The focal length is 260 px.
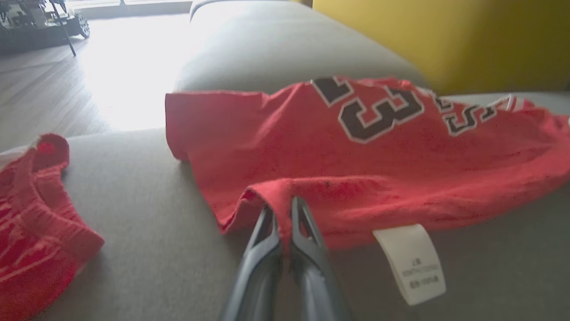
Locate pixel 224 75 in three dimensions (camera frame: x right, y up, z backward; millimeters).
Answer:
(-121, 170, -527)

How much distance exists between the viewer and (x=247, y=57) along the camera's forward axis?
58.8 centimetres

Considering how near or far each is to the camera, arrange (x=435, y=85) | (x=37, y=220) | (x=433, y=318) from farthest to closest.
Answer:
(x=435, y=85)
(x=37, y=220)
(x=433, y=318)

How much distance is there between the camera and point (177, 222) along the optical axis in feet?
0.657

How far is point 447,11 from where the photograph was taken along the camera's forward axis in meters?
0.542

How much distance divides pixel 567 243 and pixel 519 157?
0.075 metres

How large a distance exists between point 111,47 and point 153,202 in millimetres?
2305

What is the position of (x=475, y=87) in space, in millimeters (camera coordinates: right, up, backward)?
(406, 157, -555)

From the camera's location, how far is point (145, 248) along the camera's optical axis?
18.3 centimetres

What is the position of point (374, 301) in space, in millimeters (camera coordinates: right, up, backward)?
(53, -83, -153)

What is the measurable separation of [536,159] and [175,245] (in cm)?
29.9

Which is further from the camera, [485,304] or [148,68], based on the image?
[148,68]

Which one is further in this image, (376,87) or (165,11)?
(165,11)

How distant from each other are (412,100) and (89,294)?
29.0 cm

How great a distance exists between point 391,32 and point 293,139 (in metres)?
0.661

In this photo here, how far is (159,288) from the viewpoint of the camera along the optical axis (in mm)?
160

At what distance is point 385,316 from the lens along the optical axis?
0.147 meters

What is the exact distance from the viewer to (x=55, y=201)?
21.2cm

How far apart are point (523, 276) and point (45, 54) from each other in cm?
269.1

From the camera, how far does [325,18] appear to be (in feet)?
3.180

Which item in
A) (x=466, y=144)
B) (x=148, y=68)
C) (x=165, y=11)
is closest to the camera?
(x=466, y=144)

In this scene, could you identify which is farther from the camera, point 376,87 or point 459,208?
point 376,87

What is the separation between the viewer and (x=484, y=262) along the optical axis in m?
0.170
